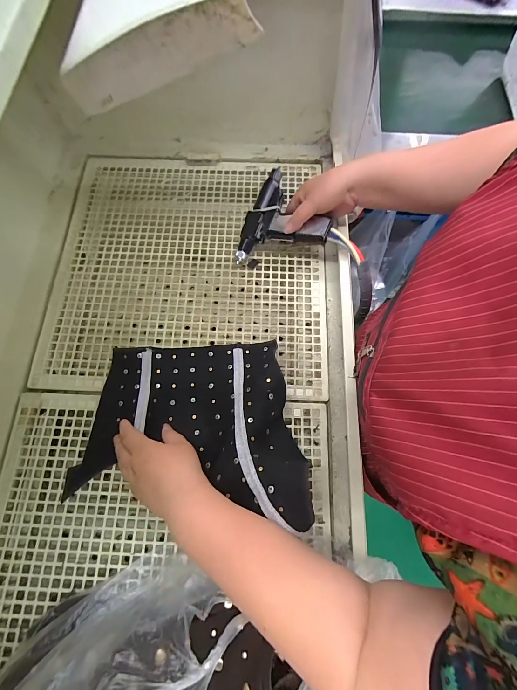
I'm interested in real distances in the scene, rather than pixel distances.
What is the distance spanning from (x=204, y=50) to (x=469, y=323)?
1.250ft

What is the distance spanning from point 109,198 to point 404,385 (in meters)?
0.572

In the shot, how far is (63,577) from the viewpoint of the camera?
0.336 meters

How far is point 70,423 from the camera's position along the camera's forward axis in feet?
1.289

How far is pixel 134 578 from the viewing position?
327mm

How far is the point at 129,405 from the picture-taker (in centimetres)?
39.7

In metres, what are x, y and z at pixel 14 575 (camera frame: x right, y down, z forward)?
(-0.301, 0.284, 0.335)

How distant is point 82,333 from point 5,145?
0.321m

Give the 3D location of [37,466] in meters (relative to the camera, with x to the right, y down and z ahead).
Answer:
(-0.301, 0.166, 0.375)

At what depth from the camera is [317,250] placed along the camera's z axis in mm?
482

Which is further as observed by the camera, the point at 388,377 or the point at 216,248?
the point at 216,248

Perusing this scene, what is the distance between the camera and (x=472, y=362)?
17.9cm

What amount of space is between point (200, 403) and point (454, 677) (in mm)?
331

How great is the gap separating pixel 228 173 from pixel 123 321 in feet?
1.098

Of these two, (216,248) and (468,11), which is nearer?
(216,248)

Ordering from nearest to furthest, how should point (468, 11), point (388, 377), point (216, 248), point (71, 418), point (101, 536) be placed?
point (388, 377) → point (101, 536) → point (71, 418) → point (216, 248) → point (468, 11)

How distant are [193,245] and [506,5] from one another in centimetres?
103.5

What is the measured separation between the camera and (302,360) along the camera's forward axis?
16.75 inches

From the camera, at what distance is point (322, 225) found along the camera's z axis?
43.8cm

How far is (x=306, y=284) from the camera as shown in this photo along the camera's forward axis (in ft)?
1.533

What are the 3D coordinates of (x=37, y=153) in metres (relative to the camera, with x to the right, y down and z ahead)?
(-0.386, -0.333, 0.497)

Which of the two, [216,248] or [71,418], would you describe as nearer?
[71,418]

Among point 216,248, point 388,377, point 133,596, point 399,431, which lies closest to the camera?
point 399,431
